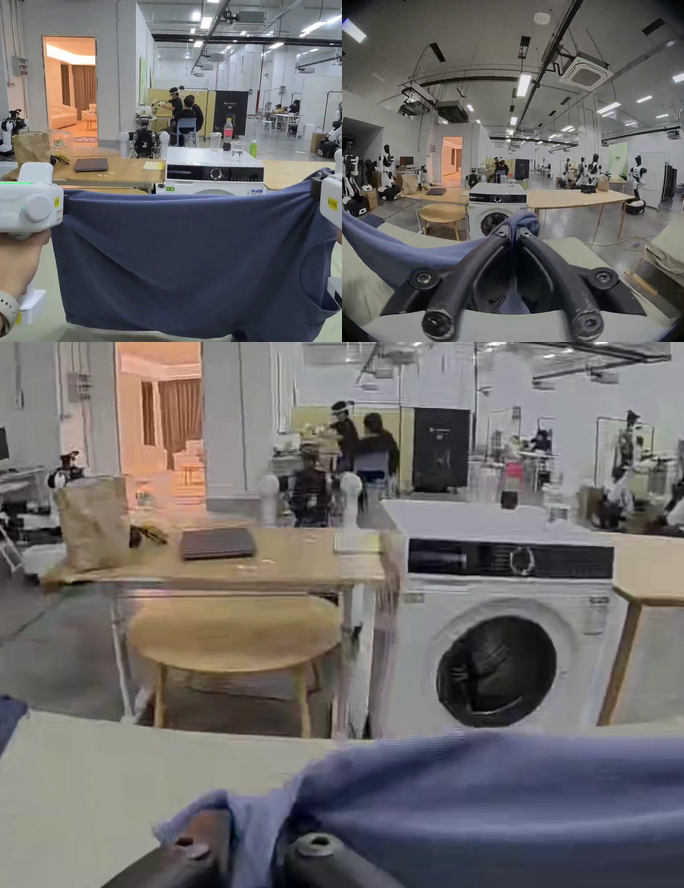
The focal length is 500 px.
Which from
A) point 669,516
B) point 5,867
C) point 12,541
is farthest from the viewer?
point 669,516

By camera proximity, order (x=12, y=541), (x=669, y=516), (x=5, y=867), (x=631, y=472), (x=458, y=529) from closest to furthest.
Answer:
(x=5, y=867) → (x=458, y=529) → (x=12, y=541) → (x=669, y=516) → (x=631, y=472)

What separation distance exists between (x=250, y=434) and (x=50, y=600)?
11.667ft

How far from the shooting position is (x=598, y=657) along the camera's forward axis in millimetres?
1320

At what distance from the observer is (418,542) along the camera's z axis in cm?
118.9

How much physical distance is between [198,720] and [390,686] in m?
0.866

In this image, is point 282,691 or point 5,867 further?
point 282,691

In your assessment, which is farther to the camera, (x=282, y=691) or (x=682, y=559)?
(x=282, y=691)

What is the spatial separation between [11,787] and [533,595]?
3.938 ft

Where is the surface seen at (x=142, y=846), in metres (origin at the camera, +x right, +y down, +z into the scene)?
(-0.257, 0.320, 0.594)

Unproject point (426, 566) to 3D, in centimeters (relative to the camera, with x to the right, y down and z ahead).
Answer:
(20.6, -11.5, 120.6)

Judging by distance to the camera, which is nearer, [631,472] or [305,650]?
[305,650]

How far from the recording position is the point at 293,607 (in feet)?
6.119

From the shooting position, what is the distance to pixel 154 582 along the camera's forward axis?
1.270 metres

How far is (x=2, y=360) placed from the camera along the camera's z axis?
14.374ft

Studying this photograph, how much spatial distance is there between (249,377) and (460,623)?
5266 millimetres

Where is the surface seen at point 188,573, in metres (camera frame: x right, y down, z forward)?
(-0.404, -0.110, 1.280)

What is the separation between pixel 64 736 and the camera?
798mm

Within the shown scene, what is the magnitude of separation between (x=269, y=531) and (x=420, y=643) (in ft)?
2.322

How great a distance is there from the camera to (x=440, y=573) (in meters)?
1.210

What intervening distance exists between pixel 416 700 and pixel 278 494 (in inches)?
63.00

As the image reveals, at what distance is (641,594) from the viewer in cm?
121.3

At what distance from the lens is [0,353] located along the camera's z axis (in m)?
4.336
